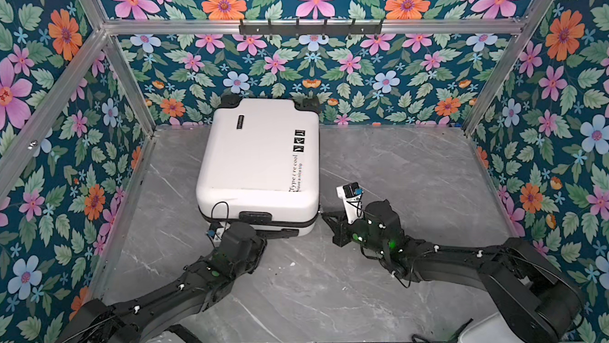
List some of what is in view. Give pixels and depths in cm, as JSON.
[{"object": "black hook rack", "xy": [269, 29], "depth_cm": 93.6}]
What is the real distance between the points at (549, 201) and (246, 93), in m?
0.944
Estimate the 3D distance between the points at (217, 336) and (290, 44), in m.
0.815
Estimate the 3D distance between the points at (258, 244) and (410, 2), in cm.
75.1
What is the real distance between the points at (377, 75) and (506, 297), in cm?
78.8
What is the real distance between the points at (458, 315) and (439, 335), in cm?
7.6
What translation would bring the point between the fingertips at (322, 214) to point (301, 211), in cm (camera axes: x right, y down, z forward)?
-5.7, -1.8, -6.0
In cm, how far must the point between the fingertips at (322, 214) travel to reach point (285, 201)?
13.1
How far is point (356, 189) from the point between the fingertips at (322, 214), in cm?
14.6
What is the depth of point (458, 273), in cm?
54.8
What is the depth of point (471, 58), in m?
1.046
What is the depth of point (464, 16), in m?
0.938
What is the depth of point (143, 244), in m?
0.938
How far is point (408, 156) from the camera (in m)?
1.143
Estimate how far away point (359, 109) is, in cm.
120.7
